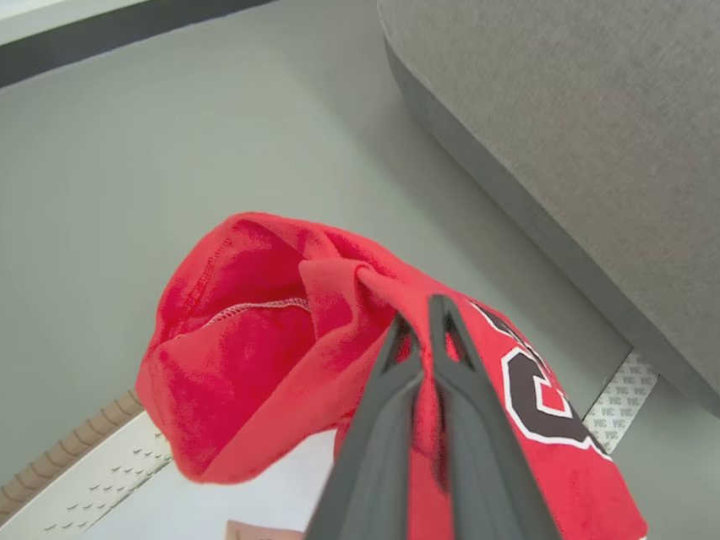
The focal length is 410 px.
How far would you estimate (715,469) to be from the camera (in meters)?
0.379

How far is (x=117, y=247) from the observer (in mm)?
392

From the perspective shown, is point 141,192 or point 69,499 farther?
point 141,192

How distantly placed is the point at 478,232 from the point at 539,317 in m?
0.113

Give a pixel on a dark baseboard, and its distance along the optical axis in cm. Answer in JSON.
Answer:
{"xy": [131, 24], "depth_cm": 46.1}

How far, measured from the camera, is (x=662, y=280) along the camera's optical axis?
0.281m

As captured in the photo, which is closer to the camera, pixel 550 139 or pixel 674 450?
pixel 550 139

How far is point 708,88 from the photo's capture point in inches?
7.89

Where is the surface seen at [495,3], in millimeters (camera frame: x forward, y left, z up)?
(275, -94, 187)

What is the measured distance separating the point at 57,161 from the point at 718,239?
21.62 inches

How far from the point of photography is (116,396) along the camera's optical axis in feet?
1.119

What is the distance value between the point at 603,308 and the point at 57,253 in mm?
496

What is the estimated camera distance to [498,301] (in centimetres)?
41.7

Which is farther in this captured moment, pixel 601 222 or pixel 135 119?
pixel 135 119

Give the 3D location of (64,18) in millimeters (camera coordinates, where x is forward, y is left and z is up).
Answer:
(414, 277, 237)

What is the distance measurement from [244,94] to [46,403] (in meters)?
0.348

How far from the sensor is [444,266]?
0.424m

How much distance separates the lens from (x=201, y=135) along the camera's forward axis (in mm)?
451
